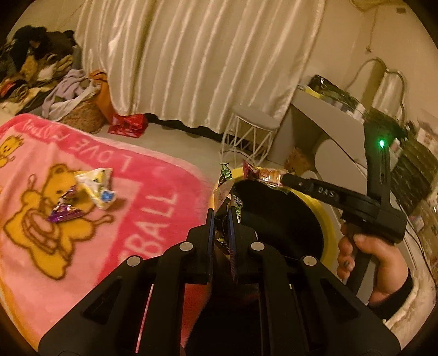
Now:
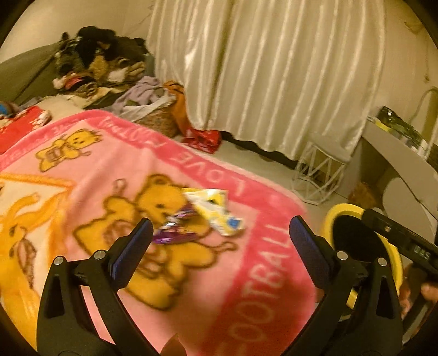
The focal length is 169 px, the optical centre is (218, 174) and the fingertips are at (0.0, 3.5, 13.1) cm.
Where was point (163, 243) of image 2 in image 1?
[55, 222]
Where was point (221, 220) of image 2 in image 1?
[96, 195]
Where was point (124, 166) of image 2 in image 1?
[36, 163]
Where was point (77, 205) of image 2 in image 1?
[4, 204]
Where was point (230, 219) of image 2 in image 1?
[103, 193]
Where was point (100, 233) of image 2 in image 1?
[19, 223]
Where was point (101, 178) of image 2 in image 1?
[20, 177]
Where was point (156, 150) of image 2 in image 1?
[60, 142]
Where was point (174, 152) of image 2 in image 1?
[74, 141]
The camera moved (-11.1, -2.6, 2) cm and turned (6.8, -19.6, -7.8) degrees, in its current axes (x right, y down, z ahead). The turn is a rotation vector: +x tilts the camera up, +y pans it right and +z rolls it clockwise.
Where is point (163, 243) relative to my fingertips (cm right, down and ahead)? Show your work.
In image 1: (55, 222)
Lens distortion: too large to triangulate
Depth by eye ~ 19.6 cm
Right of the camera ~ -7.1 cm
Down from the camera ~ 8.9 cm
From the fingertips = (right, down, depth) - fingertips = (-7.1, 8.9, 19.6) - (0.0, 3.5, 13.1) = (-7.1, 5.4, 6.5) cm
Between the fingers? no
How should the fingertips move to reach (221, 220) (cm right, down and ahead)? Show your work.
In image 1: (96, 195)
Lens distortion: too large to triangulate
Depth by eye ~ 22.1 cm
Right of the camera ~ 0.4 cm
Down from the camera ~ 6.2 cm
From the fingertips = (right, down, depth) - fingertips = (0.4, 6.2, 22.1) - (0.0, 3.5, 13.1) = (0.4, 2.7, 9.0) cm
Between the fingers? no
